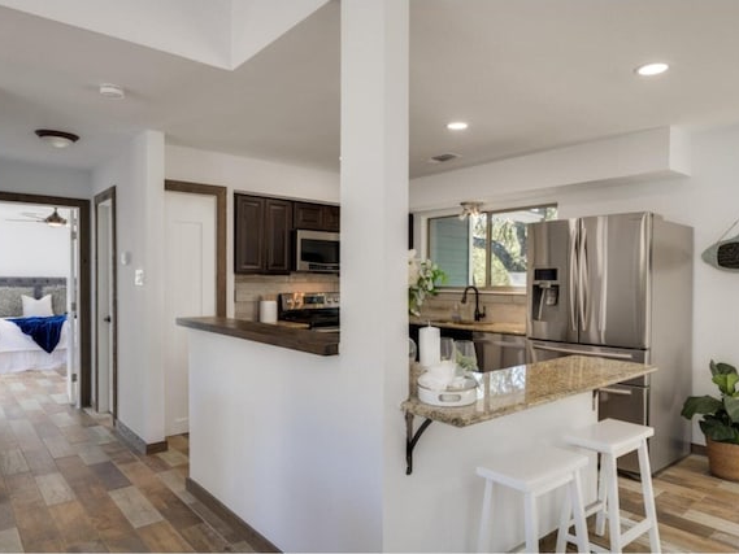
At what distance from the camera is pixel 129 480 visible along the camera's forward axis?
10.7ft

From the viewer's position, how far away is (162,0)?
2.43 m

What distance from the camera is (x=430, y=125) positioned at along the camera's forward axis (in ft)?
11.7

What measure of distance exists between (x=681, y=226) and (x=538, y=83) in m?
1.74

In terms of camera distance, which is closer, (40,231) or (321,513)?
(321,513)

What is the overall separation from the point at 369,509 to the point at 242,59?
7.07 ft

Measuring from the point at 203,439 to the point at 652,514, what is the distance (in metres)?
2.33

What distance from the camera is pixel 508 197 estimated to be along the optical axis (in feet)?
15.8

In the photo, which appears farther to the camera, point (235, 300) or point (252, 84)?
point (235, 300)

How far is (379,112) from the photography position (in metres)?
1.70

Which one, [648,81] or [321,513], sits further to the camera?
[648,81]

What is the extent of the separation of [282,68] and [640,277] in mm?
2593

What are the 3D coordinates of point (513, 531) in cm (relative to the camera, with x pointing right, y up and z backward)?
(66, -116, -228)

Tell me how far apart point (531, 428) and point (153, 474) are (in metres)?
2.51

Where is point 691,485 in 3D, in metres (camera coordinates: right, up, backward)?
(2.07, -1.34, -3.20)

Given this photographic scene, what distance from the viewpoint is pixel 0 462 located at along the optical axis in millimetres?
3577

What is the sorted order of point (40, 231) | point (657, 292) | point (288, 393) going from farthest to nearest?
point (40, 231)
point (657, 292)
point (288, 393)

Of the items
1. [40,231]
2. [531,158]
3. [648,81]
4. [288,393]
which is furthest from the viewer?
[40,231]

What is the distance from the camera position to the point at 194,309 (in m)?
4.37

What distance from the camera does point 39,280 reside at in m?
8.59

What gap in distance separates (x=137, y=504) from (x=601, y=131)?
394 centimetres

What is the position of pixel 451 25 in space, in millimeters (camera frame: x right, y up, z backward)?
(351, 1080, -2158)

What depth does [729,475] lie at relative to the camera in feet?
10.7
